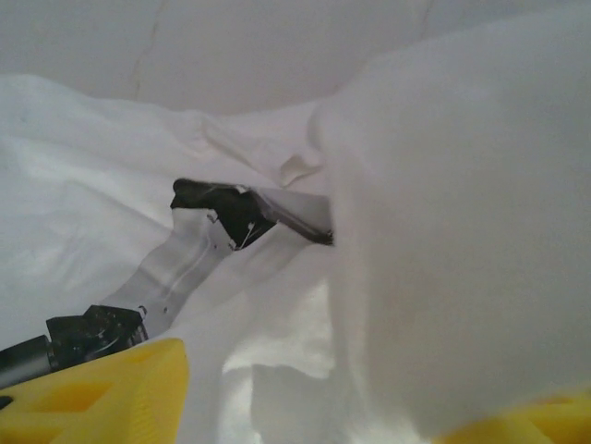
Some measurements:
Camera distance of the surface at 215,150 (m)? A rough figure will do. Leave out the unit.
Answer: 0.28
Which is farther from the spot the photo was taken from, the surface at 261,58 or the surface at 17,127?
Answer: surface at 261,58
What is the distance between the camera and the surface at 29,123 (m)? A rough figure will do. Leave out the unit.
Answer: 0.27
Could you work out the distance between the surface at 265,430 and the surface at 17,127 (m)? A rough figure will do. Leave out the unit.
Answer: 0.27
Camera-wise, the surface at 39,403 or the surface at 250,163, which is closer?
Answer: surface at 39,403
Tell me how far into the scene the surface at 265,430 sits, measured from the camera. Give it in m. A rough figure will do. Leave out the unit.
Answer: 0.21
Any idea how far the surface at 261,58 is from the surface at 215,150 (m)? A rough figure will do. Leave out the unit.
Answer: 0.10
